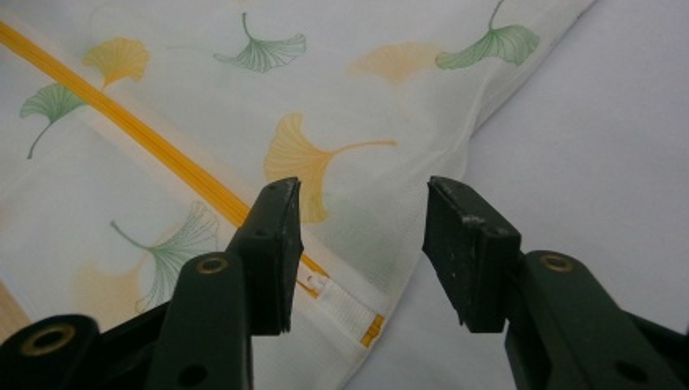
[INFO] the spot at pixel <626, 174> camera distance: 15 cm
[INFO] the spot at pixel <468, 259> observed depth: 8 cm
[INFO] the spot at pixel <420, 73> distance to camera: 19 cm
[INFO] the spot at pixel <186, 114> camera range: 20 cm
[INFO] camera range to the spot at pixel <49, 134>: 21 cm
